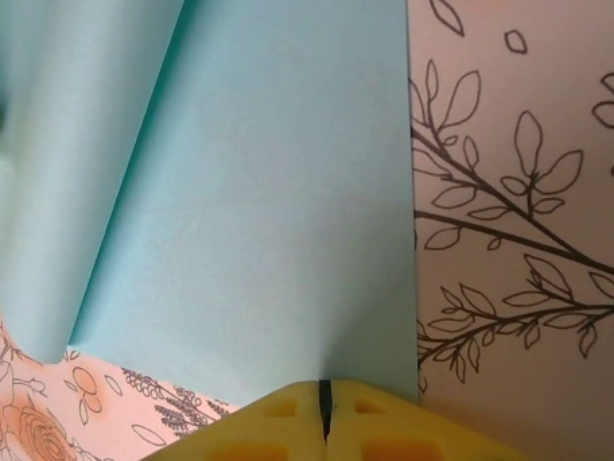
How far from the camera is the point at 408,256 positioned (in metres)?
0.078

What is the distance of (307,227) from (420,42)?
0.034 m

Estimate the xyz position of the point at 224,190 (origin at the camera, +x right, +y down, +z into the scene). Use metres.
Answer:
(-0.014, -0.007, 0.092)

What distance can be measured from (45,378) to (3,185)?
6.7cm

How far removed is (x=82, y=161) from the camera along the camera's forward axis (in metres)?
0.091

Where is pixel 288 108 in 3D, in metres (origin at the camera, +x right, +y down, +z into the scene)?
(-0.003, -0.019, 0.080)

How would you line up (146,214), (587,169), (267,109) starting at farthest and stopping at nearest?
(146,214)
(267,109)
(587,169)

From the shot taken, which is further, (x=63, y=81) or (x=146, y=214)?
(x=146, y=214)

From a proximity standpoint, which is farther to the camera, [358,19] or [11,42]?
[11,42]

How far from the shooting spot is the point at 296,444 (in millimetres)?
71

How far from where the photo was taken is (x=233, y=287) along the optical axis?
9.9 cm

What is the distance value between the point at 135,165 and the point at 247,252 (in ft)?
0.092

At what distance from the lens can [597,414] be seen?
0.071 meters

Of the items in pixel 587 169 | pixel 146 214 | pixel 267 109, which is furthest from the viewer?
pixel 146 214

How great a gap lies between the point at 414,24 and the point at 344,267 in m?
0.038

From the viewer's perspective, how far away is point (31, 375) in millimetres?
154

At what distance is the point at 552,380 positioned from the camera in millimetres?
73

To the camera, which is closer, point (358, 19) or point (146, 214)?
point (358, 19)

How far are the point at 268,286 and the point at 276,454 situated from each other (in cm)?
3.0

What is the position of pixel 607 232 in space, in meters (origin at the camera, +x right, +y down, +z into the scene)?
(0.037, 0.000, 0.063)

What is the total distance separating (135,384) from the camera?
0.127m

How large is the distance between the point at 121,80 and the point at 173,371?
0.212 feet

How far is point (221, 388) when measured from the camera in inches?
4.35
